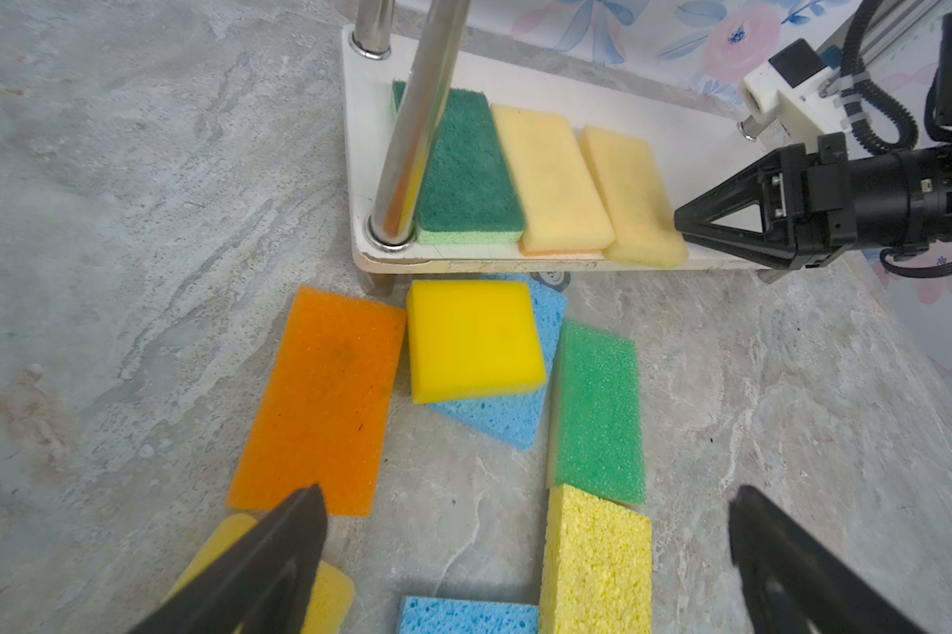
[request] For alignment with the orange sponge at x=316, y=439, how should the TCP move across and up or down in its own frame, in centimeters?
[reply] 11.1 left and 9.2 down
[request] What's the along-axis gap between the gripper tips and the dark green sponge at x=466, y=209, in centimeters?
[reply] 18.7
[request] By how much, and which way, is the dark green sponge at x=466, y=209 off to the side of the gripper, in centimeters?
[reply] 3.3 left
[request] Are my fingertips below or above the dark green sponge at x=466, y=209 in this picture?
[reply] below
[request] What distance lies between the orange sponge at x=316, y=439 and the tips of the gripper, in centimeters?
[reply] 17.8
